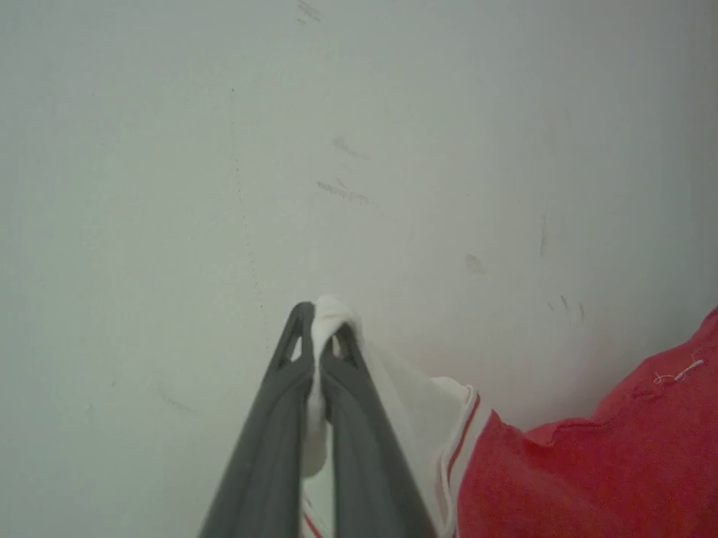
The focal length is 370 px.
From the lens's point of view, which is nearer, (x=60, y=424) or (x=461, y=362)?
(x=60, y=424)

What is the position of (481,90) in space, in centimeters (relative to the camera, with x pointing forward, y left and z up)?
(24.0, -7.8, 11.5)

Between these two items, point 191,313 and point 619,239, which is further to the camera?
point 619,239

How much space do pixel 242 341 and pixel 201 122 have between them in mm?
136

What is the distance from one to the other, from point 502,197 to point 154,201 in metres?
0.220

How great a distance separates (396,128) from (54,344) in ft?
0.750

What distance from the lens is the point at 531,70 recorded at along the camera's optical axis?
25.3 centimetres

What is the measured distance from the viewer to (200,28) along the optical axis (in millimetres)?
214

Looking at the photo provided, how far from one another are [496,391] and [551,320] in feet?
0.211

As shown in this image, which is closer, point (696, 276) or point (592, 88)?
point (592, 88)

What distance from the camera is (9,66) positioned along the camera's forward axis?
179 millimetres

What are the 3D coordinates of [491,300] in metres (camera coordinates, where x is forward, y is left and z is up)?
(0.257, -0.088, -0.021)

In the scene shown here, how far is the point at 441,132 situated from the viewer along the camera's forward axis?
0.761 feet

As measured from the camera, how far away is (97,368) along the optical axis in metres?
0.186

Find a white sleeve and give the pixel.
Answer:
[420, 403]

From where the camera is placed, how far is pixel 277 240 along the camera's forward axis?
20.5cm

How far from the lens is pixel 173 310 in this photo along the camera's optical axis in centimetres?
19.6

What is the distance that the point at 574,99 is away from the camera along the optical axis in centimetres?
26.5
